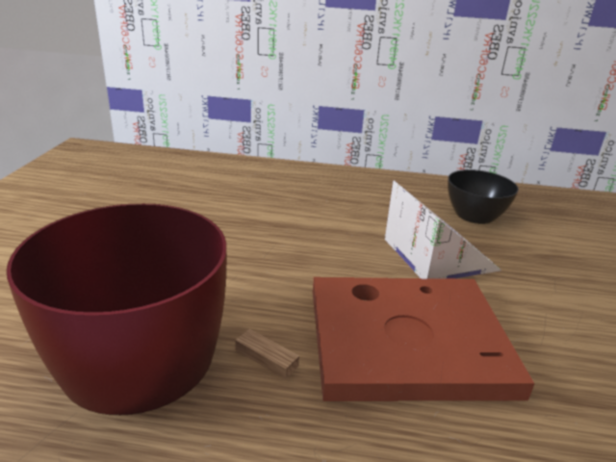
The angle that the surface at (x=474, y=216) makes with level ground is 60 degrees.
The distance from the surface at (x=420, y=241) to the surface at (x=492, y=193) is 27cm.
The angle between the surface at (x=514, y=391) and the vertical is 0 degrees.
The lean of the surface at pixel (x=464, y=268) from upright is 0 degrees.
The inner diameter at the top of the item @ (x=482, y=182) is 11cm.
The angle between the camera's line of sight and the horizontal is 30 degrees.
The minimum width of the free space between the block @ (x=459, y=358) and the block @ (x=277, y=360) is 2cm.
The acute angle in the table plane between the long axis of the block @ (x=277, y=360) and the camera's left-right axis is 35 degrees.
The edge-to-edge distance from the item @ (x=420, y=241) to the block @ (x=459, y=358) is 2cm.
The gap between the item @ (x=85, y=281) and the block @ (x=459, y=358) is 11cm.
